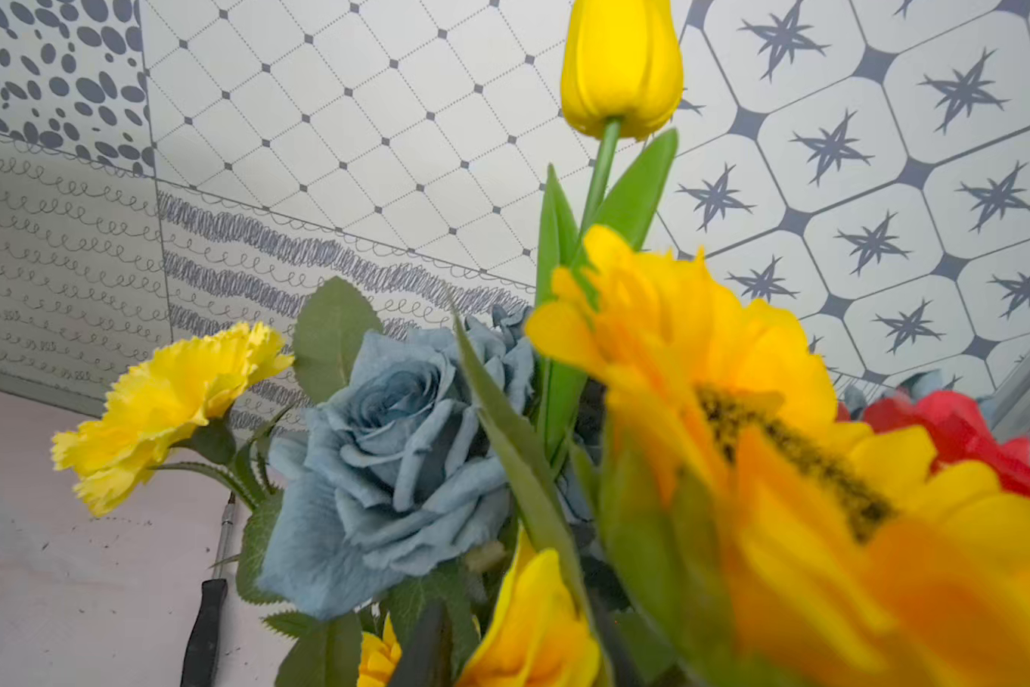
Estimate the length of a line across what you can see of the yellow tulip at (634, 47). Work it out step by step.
Physical span ≈ 3.2 cm
Endpoints: (566, 45), (679, 49)
Apparent span = √((679 - 566)² + (49 - 45)²) = 113 px
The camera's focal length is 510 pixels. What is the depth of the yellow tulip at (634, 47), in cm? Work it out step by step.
Depth = focal length · physical span / apparent span = 510 · 3.2 / 113 = 14.4 cm
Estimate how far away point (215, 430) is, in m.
0.162
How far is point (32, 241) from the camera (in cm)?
50.4
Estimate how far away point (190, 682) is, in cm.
37.1
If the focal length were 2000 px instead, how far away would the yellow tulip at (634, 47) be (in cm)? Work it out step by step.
Depth = focal length · physical span / apparent span = 2000 · 3.2 / 113 = 56.6 cm
